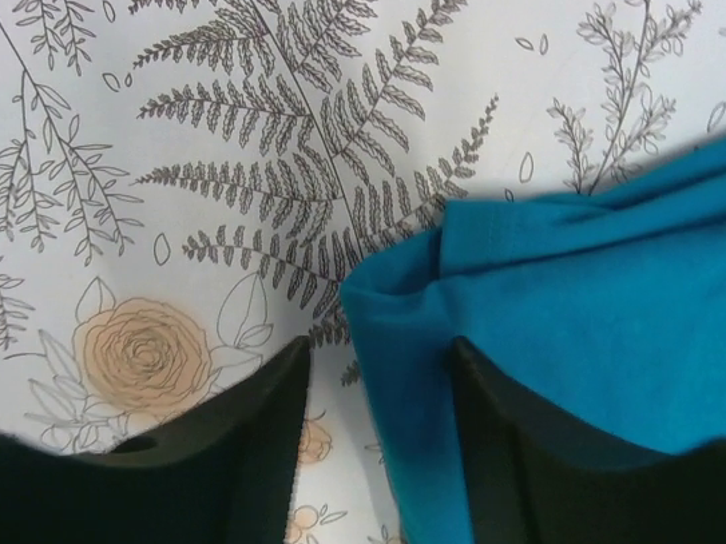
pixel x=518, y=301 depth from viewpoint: 142 mm
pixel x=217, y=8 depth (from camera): 136 mm
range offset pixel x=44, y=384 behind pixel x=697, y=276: 26 mm
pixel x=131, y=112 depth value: 143 mm
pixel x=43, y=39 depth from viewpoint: 136 mm
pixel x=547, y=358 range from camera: 149 mm
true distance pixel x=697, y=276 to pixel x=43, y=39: 183 mm
